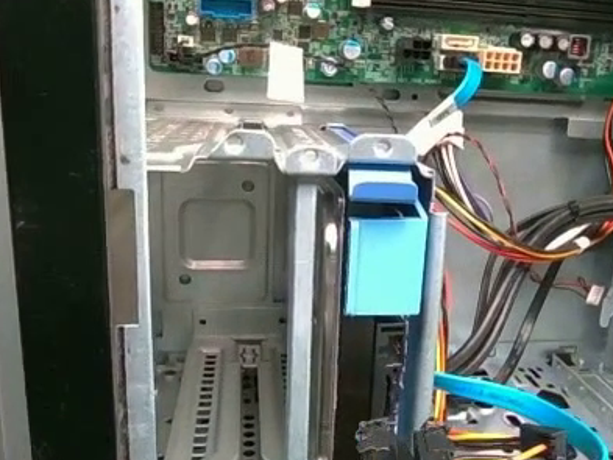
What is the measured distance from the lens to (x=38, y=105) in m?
0.130

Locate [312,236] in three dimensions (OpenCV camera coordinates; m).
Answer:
(0.002, 0.002, 0.165)

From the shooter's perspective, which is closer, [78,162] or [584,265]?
[78,162]

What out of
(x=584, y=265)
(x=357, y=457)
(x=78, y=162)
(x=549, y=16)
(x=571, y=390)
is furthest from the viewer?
(x=584, y=265)

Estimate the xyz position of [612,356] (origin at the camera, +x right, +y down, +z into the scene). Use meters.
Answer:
(0.176, 0.073, 0.342)

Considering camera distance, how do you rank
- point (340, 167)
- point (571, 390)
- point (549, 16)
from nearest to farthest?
point (340, 167) → point (549, 16) → point (571, 390)

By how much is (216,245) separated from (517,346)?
169 millimetres

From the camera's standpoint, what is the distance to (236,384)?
0.928ft

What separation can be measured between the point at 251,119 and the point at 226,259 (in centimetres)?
7.4

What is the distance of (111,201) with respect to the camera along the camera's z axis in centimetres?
14.3

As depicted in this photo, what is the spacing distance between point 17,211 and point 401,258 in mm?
92

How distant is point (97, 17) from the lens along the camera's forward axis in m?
0.131

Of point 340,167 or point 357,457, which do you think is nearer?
point 340,167

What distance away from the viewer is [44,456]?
15.0 centimetres

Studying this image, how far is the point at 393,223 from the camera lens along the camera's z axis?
16.2 cm

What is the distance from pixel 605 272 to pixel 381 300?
0.236 meters

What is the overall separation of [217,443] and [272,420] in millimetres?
25

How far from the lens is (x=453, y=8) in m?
0.284

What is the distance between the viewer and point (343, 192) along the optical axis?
0.165 meters

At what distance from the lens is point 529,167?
1.073ft

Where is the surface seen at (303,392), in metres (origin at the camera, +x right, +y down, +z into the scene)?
(-0.001, 0.046, 0.175)

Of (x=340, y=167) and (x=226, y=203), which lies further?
(x=226, y=203)

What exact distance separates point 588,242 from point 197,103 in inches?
7.72
